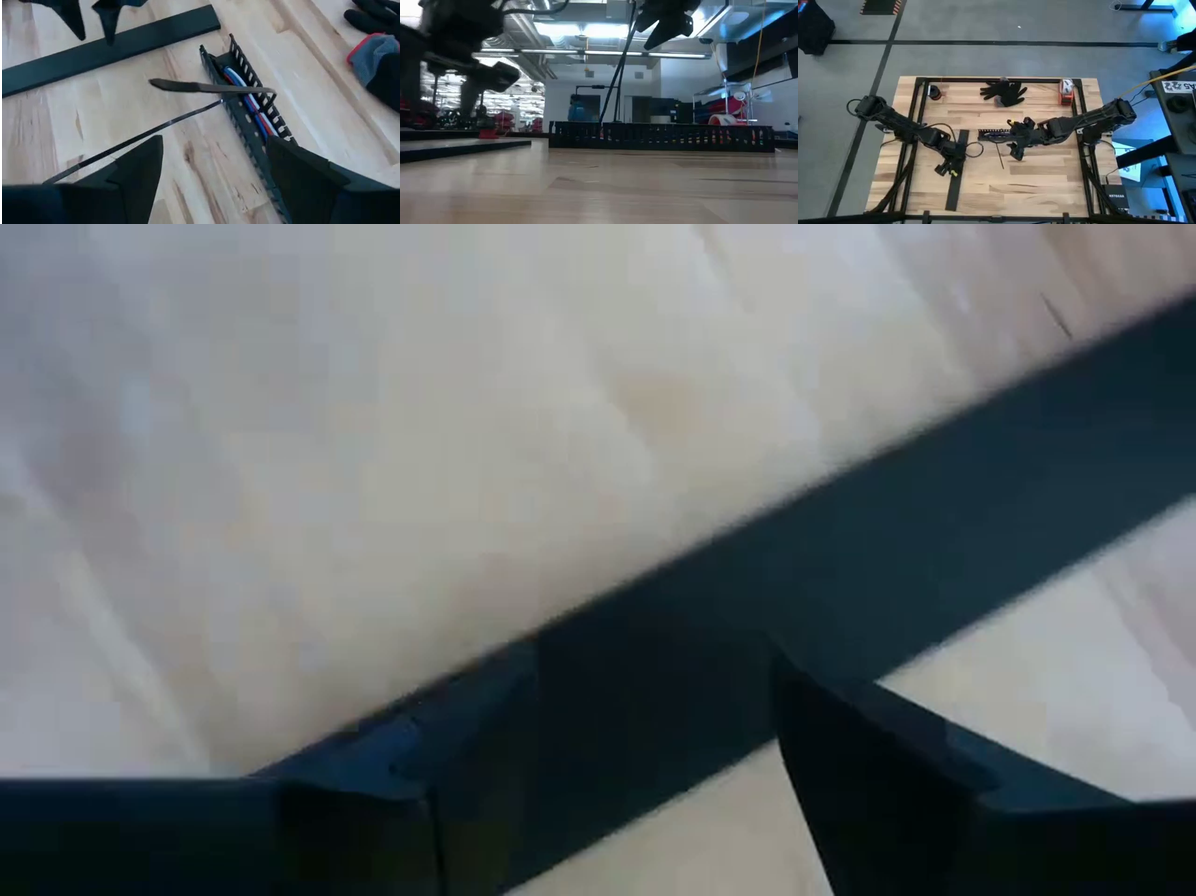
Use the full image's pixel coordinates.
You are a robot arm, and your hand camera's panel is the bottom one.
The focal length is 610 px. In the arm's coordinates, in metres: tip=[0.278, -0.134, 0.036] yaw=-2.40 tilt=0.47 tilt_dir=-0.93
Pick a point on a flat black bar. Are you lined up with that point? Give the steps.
Flat black bar: at (898, 541)
Spot straight below the gripper: (639, 663)
Gap right in the image ~ 0.068 m
Gap up in the image ~ 0.030 m
Image right, in the arm's axes = (cos(yaw), sin(yaw)) = (cos(-2.40), sin(-2.40)) = (-0.737, -0.675)
Image up, in the arm's axes = (-sin(yaw), cos(yaw)) = (0.675, -0.737)
Move = gap right * image right + gap up * image up = 0.068 * (-0.737, -0.675) + 0.030 * (0.675, -0.737) = (-0.030, -0.068) m
New position = tip + move = (0.278, -0.134) + (-0.030, -0.068) = (0.248, -0.202) m
Distance to move = sqrt((-0.030)**2 + (-0.068)**2) = 0.074 m
Lined up (within 0.02 m)? 0.074 >= 0.02, so no
